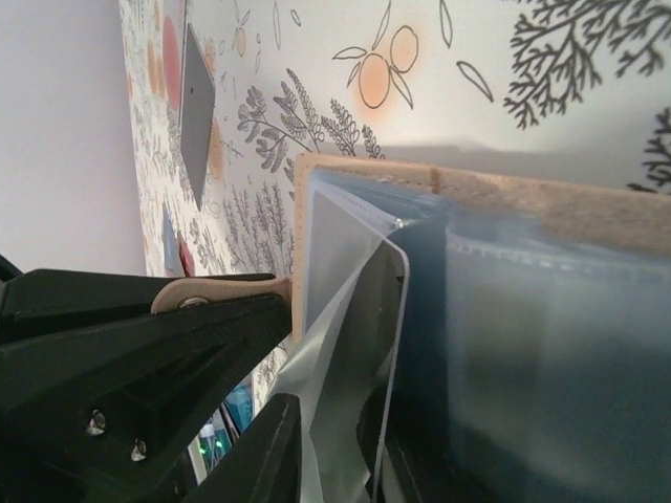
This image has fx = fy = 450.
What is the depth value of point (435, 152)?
~7.9cm
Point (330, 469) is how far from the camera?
~9.4cm
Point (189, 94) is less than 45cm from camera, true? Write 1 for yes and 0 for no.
1
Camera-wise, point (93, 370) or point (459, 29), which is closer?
point (459, 29)
